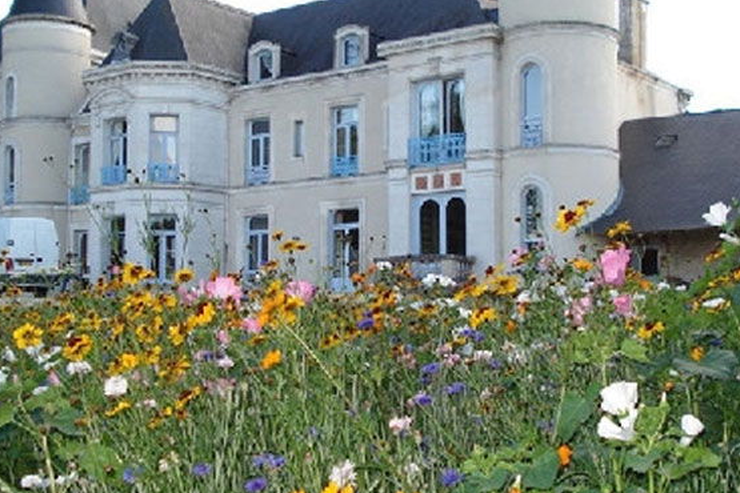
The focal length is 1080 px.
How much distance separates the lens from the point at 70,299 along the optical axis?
6343mm

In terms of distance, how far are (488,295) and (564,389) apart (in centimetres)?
252

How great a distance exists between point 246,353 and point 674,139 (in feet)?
82.0

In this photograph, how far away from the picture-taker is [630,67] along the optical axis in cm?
2887

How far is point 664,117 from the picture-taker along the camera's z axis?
28109mm

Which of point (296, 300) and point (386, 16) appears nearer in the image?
point (296, 300)

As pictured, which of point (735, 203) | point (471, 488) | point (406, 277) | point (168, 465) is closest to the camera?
point (471, 488)

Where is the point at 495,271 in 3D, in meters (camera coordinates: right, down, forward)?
(0.59, 0.12, 5.06)

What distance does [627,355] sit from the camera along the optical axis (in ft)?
9.14

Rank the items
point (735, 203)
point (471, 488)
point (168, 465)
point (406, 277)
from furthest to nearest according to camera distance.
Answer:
point (406, 277) → point (735, 203) → point (168, 465) → point (471, 488)

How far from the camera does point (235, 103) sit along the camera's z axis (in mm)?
32076

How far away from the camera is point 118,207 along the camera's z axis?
3102 centimetres

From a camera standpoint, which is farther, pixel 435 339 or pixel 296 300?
pixel 435 339

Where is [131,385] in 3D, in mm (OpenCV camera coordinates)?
(-863, 504, 3935)

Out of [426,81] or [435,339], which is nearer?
[435,339]

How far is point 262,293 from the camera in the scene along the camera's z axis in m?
4.38

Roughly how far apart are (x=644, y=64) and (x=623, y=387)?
97.1 feet

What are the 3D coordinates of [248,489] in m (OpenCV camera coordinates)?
(-0.32, 0.64, 2.84)

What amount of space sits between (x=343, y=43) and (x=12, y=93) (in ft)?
38.3

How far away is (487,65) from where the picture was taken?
2626 centimetres

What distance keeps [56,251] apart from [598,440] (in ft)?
101

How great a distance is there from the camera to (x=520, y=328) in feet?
15.7

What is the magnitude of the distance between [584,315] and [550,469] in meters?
1.41
